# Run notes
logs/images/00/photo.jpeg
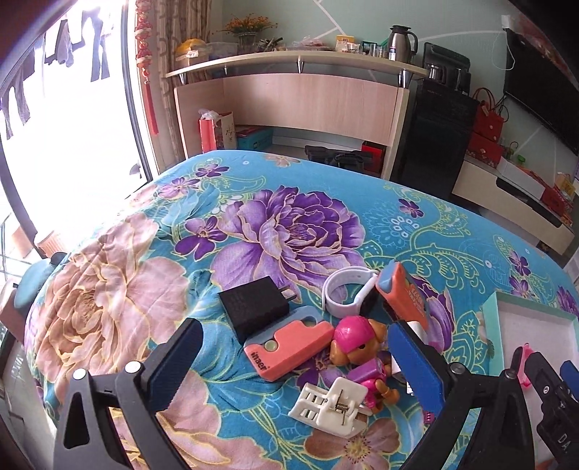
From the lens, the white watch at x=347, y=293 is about 22.1 cm away.
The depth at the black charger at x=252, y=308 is 17.5 cm.
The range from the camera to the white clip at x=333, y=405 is 11.0 cm.
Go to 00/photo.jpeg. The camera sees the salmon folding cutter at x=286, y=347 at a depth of 16.0 cm.
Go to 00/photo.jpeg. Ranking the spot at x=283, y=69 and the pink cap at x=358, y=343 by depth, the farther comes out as the spot at x=283, y=69.
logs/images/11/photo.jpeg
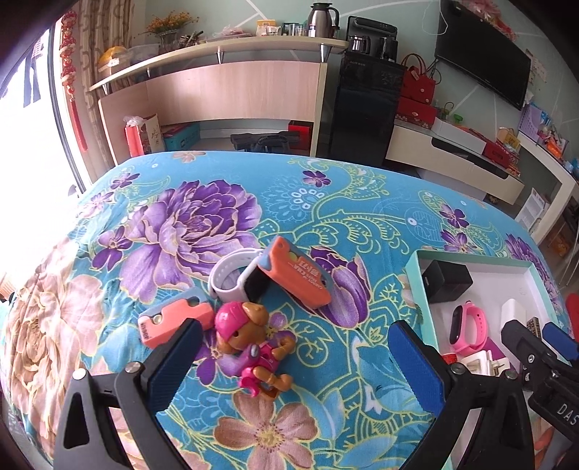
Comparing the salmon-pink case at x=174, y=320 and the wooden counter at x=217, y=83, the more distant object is the wooden counter.
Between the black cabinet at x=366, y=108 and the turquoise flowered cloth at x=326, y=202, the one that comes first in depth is the turquoise flowered cloth.
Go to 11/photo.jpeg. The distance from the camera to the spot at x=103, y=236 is 22.3 cm.
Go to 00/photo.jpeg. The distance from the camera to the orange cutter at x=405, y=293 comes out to 17.4 cm.
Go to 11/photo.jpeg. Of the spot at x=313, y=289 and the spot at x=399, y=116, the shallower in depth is the spot at x=313, y=289.
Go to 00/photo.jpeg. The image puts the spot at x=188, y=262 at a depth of 23.8 cm.
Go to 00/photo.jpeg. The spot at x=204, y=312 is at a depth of 19.7 cm.
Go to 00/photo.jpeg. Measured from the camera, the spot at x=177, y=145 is 121.4 cm away.
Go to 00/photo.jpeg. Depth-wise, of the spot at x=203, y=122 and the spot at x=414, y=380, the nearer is the spot at x=414, y=380.
